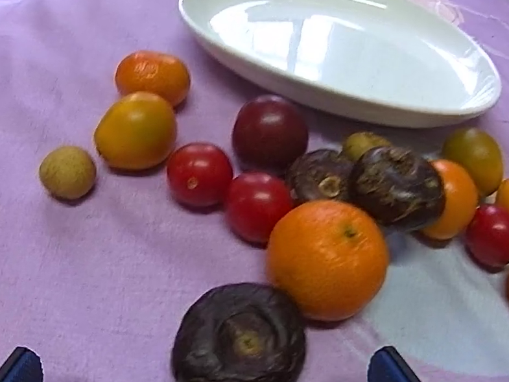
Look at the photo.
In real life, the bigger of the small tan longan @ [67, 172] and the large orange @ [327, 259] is the large orange.
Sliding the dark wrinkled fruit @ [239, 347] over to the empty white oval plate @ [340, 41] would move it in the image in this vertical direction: up.
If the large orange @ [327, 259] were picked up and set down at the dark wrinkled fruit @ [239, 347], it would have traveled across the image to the left.
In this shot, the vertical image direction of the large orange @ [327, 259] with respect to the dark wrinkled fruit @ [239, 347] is up.
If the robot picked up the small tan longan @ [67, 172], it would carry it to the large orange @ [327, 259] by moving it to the right in the frame.
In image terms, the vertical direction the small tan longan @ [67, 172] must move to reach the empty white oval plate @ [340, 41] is up.
